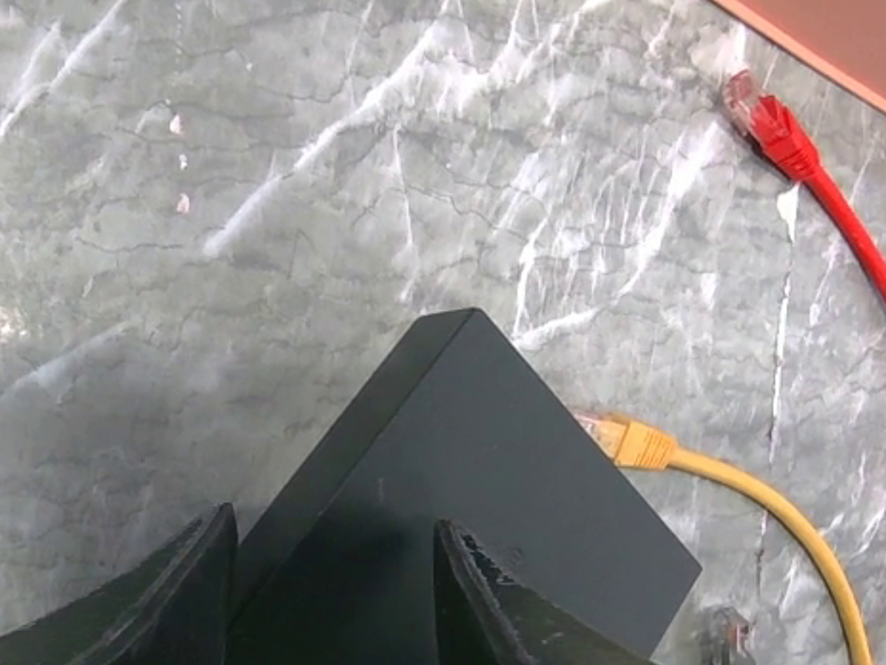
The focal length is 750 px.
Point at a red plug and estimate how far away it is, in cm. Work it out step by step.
Location: (762, 117)
Endpoints: (755, 143), (790, 110)
Span in the image = sqrt((790 - 755)^2 + (143 - 110)^2) = 48 px
True span ≈ 1.4 cm
Depth = focal length * true span / span in the image = 750 * 1.4 / 48 = 21.9 cm
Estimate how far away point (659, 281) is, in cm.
21.9
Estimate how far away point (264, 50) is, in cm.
16.1
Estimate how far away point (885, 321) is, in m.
0.273
